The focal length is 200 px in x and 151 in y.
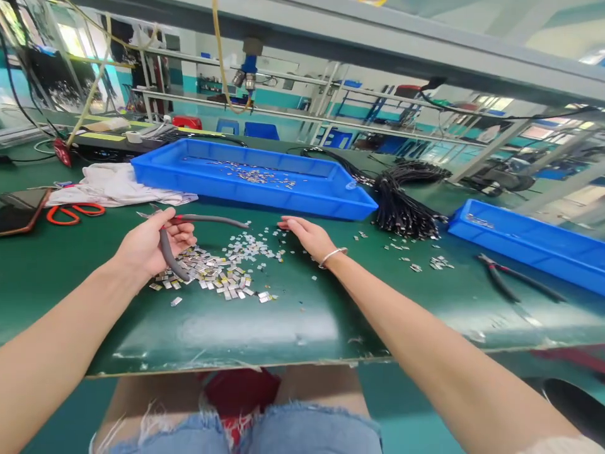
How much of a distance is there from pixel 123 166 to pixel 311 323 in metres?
0.536

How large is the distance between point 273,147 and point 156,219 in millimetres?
895

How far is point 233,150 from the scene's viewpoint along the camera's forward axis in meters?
0.648

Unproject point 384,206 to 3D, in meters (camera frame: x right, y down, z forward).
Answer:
(0.223, -0.077, 0.625)

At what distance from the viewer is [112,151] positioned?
0.456 meters

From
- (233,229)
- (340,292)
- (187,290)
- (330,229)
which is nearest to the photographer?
(187,290)

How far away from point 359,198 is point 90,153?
742 millimetres

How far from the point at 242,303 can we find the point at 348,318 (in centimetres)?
15.7

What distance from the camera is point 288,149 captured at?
98.7 cm

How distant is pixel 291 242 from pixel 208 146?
1.783 ft

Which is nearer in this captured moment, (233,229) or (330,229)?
(233,229)

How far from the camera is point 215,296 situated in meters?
0.260

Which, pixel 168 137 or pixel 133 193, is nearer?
pixel 133 193

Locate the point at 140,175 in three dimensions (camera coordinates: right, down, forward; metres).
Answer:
(-0.333, -0.144, 0.350)

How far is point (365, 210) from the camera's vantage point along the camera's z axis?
0.520 meters

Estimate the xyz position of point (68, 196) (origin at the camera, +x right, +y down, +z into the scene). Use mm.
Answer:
(-446, -79, 295)

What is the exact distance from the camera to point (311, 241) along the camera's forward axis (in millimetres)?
341

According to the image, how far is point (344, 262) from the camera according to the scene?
0.327 m

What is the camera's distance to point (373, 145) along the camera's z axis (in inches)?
174.54

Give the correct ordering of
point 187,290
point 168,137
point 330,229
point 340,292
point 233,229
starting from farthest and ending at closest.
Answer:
1. point 168,137
2. point 330,229
3. point 233,229
4. point 340,292
5. point 187,290

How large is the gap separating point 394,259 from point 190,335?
0.408 meters

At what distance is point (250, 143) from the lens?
0.933 metres

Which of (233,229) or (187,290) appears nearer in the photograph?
(187,290)
